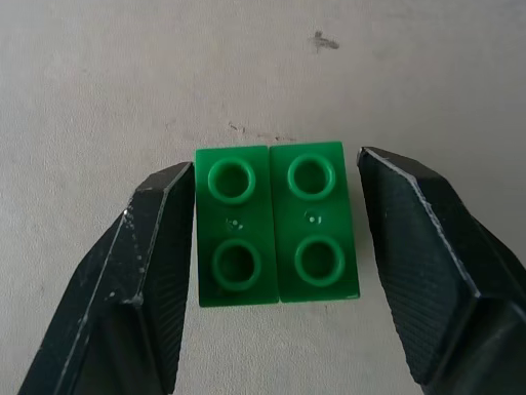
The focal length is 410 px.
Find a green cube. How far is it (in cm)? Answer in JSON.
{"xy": [315, 243], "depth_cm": 8.4}
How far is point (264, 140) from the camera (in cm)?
11.4
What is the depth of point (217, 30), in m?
0.125
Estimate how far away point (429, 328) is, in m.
0.067
